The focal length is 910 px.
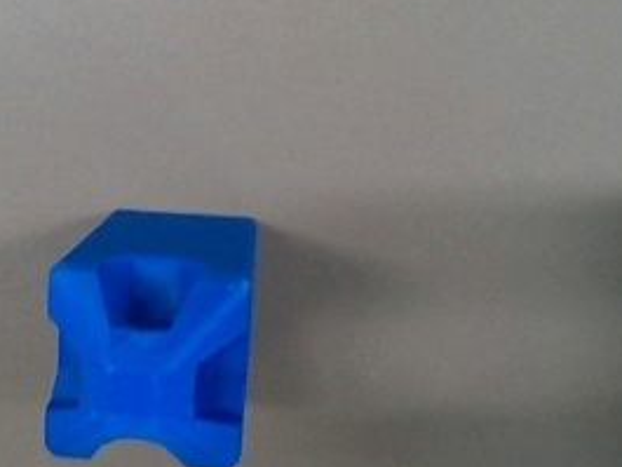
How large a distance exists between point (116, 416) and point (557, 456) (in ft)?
0.520

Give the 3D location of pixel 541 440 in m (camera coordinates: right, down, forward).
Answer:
(0.069, 0.063, 0.294)

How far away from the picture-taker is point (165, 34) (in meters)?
0.265

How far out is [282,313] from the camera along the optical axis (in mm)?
283

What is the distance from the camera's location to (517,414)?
0.958 ft

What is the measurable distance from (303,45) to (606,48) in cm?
8.7

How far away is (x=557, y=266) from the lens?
0.931 feet

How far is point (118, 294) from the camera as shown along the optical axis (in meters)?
0.203

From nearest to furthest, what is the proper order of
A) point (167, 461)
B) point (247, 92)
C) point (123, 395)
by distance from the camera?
point (123, 395)
point (247, 92)
point (167, 461)

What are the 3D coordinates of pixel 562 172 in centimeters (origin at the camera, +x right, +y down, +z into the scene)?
(7.2, -1.8, 27.8)

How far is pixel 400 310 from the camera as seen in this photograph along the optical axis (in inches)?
11.19

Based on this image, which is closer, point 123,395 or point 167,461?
point 123,395

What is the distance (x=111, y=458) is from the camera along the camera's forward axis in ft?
0.951

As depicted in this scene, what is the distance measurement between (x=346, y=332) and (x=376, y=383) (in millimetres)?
19

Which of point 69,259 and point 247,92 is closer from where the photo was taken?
point 69,259

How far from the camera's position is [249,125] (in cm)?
27.1

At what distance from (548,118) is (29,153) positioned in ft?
0.509

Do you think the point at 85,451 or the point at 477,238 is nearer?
the point at 85,451

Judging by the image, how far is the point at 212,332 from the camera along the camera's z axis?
19.4cm

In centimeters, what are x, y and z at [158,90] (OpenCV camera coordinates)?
(-4.6, -4.3, 26.8)

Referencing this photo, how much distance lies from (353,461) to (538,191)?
10.1 cm

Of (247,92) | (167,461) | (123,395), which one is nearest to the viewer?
(123,395)

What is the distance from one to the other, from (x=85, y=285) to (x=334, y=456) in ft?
0.413
